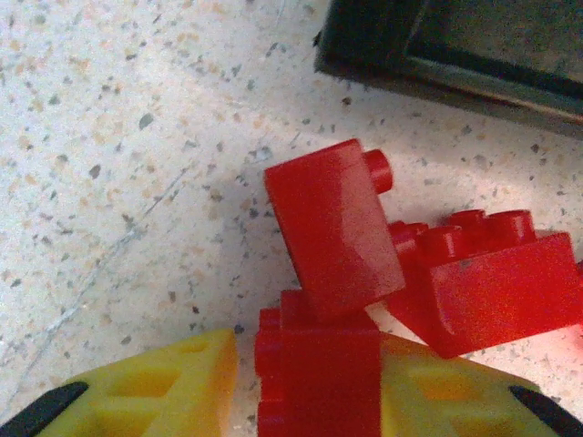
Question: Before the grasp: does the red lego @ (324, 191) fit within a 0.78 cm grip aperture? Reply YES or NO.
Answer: NO.

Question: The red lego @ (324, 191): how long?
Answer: 3.0 cm.

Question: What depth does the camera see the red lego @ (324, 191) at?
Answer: 6.6 cm.

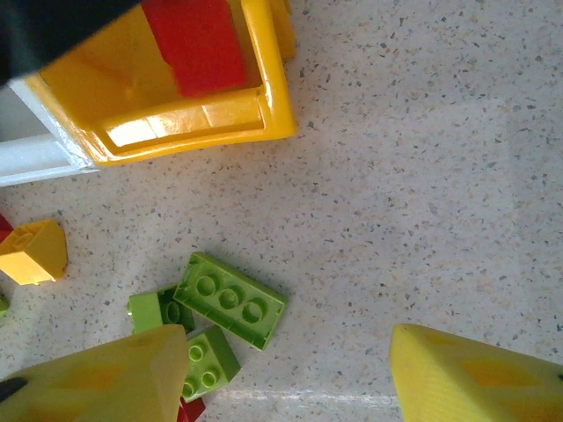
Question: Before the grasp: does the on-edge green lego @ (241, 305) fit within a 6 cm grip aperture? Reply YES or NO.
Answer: YES.

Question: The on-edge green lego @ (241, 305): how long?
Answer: 6.3 cm.

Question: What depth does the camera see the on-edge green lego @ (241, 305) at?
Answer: 20.1 cm.

